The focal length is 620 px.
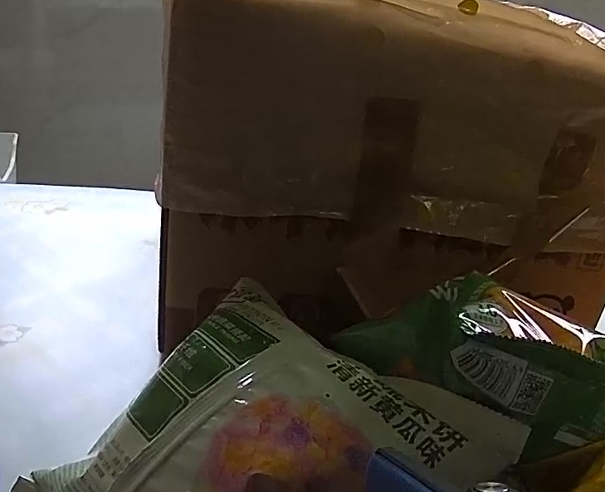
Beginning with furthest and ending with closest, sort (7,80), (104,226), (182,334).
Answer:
(7,80)
(104,226)
(182,334)

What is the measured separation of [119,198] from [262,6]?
340 mm

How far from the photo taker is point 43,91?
144.8 cm

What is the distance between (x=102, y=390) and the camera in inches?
12.95

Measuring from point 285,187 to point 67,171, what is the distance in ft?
4.594

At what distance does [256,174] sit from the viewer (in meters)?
0.314

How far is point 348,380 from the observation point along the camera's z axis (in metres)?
0.216

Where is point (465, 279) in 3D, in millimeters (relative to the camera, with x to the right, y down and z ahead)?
(68, 13, 251)

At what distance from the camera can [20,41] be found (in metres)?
1.370

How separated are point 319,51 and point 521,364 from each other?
0.549 feet

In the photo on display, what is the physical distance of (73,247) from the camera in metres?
0.470

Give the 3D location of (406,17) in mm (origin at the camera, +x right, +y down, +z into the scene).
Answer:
(53, -109, 280)

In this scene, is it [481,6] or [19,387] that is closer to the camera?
[481,6]

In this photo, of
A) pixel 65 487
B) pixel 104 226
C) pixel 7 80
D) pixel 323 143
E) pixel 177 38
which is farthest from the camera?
pixel 7 80

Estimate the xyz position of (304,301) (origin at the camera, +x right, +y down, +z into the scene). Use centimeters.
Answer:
(0.2, 3.1, 35.3)

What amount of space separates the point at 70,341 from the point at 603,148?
0.345 meters

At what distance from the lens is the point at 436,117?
309 mm

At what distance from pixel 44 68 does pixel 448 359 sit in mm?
1471

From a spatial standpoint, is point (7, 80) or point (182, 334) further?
point (7, 80)

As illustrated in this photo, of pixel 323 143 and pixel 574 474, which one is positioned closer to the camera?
pixel 574 474

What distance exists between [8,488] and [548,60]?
343 millimetres

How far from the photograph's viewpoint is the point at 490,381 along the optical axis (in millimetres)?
215

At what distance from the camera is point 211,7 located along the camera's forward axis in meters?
0.273
